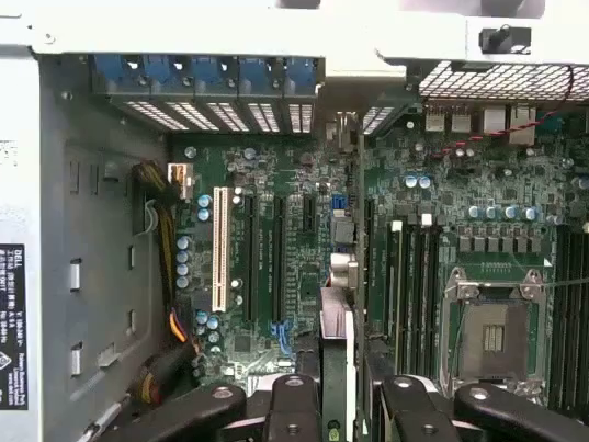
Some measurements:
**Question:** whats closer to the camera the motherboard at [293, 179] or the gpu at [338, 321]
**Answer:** gpu

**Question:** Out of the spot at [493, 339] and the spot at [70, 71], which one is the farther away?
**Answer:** spot at [493, 339]

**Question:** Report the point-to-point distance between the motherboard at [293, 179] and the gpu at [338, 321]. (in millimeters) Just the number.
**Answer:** 178

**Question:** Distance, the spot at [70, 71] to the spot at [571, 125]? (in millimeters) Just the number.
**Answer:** 312

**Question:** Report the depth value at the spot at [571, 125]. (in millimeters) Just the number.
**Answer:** 296

